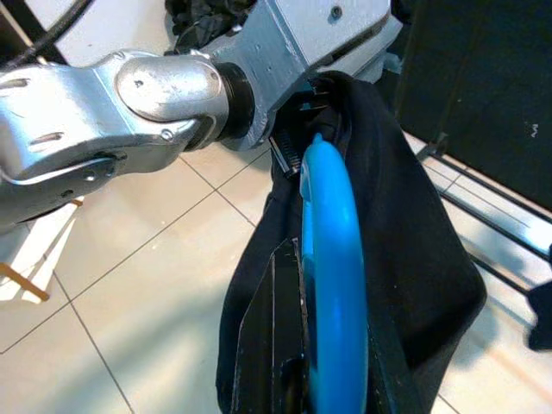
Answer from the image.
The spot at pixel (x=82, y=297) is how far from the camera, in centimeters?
100.5 centimeters
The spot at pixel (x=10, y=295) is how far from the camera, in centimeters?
103.1 centimeters
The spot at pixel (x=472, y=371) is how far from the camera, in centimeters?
80.5 centimeters
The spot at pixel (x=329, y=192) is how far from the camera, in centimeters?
7.4 centimeters
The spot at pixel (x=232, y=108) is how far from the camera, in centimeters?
19.2 centimeters
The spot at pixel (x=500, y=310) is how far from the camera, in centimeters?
85.7 centimeters
